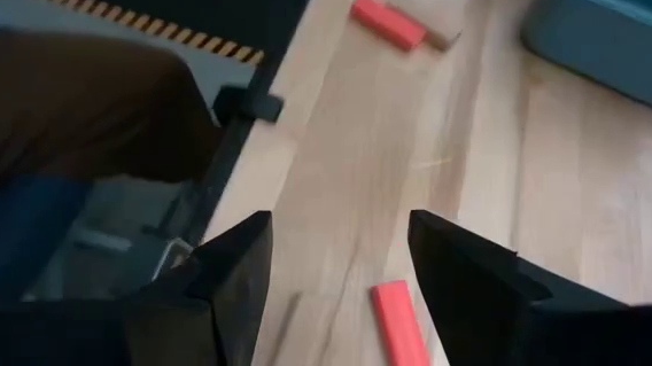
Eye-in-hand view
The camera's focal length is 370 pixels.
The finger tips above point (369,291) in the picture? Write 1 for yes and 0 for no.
1
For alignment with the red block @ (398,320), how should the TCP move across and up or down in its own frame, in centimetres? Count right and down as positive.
+5.2, +13.3
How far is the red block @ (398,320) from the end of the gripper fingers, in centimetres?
17.3
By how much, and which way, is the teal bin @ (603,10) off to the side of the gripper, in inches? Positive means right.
+8.7
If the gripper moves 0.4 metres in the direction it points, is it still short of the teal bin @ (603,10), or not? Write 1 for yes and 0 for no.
0
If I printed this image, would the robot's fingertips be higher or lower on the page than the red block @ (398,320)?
higher
